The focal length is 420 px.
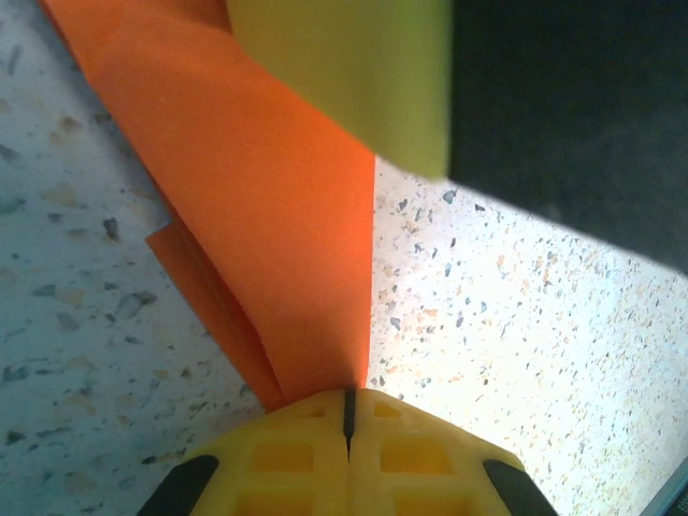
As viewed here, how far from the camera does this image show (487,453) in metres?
0.064

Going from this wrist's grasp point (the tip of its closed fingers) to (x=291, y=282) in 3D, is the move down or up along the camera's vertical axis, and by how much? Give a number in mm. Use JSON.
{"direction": "up", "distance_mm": 30}

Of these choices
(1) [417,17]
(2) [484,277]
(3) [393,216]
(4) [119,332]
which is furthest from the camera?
(2) [484,277]

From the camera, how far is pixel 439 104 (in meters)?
0.028

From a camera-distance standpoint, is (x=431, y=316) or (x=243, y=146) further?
(x=431, y=316)

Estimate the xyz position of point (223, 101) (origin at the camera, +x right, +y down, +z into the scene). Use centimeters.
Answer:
(-1.8, -2.3, 6.3)

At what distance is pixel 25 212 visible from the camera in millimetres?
55

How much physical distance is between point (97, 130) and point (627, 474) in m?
0.288

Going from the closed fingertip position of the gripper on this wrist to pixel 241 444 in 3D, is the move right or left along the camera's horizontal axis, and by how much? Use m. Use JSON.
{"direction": "left", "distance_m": 0.018}

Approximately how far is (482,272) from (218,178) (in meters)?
0.077

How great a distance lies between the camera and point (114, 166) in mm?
59

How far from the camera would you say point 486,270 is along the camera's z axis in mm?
115

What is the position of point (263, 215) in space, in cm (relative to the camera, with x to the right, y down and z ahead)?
(-1.4, -0.7, 7.1)

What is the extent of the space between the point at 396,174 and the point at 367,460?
0.056 metres

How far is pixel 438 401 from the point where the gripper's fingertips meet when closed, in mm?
34

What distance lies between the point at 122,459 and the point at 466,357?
87 millimetres

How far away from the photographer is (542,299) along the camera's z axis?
5.31 inches

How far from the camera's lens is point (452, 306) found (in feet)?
0.360

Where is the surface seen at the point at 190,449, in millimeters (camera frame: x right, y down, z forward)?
(-28, 35, 76)

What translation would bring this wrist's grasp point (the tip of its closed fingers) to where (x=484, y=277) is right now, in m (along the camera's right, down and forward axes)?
(0.037, -0.029, 0.022)

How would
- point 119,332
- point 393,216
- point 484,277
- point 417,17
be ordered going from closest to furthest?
point 417,17 → point 119,332 → point 393,216 → point 484,277

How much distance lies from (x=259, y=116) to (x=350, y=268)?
0.034 m

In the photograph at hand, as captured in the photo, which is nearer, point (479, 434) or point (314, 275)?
point (314, 275)

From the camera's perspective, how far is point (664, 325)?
21.0 centimetres

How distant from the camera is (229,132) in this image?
0.211ft

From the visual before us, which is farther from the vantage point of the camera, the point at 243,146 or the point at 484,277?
the point at 484,277

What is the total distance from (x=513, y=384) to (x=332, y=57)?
0.131 m
